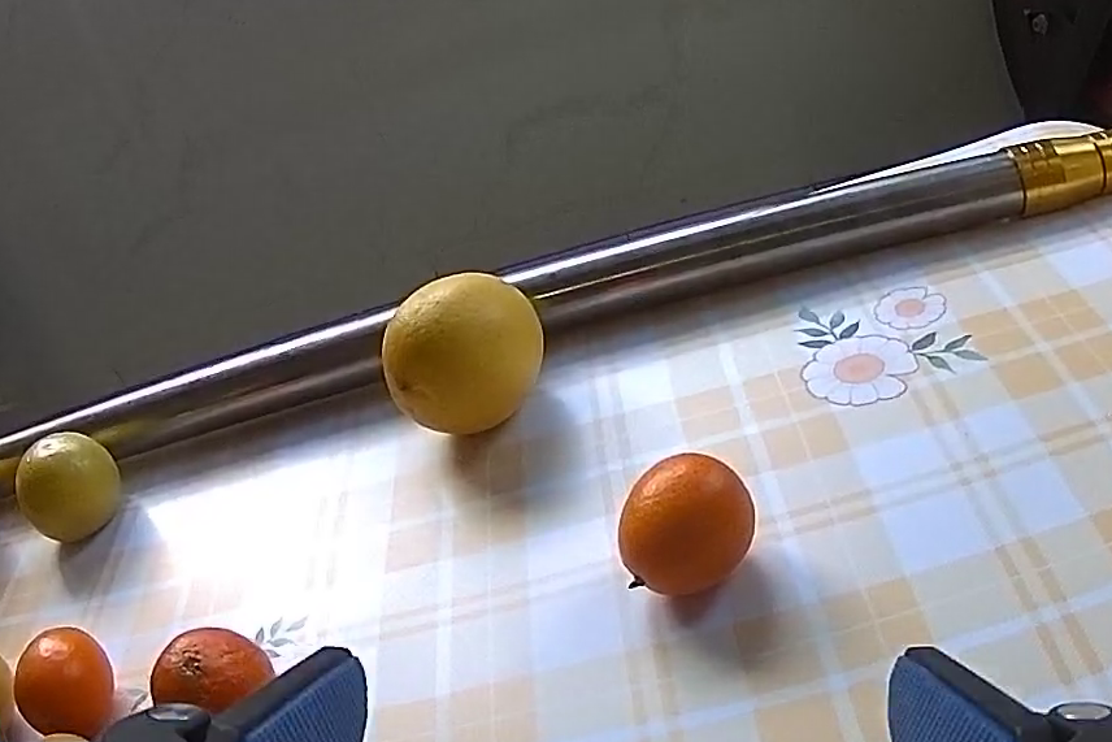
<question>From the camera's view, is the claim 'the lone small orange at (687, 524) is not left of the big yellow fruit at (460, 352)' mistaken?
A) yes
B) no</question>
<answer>B</answer>
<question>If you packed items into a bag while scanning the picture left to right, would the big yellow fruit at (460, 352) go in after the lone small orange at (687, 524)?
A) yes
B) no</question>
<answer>B</answer>
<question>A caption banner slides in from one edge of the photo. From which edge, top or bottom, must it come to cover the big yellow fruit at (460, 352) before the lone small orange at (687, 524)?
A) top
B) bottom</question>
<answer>A</answer>
